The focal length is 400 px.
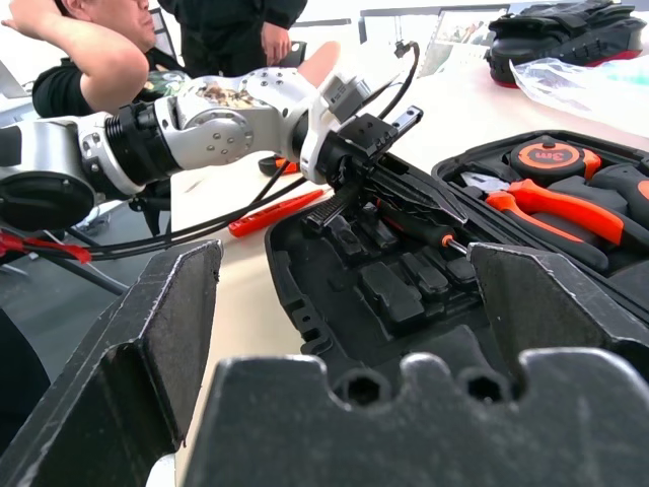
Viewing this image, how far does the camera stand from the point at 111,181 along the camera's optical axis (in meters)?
0.296

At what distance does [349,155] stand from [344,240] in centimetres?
6.0

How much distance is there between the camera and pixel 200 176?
0.530 metres

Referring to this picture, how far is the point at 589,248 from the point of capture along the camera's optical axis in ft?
0.750

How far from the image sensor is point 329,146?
276 mm

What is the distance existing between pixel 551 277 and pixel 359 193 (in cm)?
22.7

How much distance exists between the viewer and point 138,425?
6.2cm

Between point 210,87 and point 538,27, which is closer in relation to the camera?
point 210,87

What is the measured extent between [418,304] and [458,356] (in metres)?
0.051

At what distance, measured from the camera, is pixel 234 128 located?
287 millimetres

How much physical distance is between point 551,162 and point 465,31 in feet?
2.605

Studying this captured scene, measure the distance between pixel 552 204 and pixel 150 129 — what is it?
28.2cm

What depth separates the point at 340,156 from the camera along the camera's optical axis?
272mm

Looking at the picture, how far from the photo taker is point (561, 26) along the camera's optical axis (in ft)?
1.764

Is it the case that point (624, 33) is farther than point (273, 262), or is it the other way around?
point (624, 33)

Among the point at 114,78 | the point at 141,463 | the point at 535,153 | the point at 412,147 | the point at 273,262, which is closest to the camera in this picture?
the point at 141,463

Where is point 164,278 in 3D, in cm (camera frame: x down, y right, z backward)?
(0.7, -2.8, -7.0)

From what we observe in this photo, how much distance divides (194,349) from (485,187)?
281 millimetres

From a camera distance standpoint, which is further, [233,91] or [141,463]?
[233,91]

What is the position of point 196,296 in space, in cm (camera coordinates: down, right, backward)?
(1.2, -2.6, -8.1)

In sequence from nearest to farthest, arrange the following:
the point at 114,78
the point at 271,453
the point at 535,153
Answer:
1. the point at 271,453
2. the point at 535,153
3. the point at 114,78

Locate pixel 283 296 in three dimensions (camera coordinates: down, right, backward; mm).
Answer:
(34, -24, -237)

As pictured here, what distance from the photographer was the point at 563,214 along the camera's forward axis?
263 mm
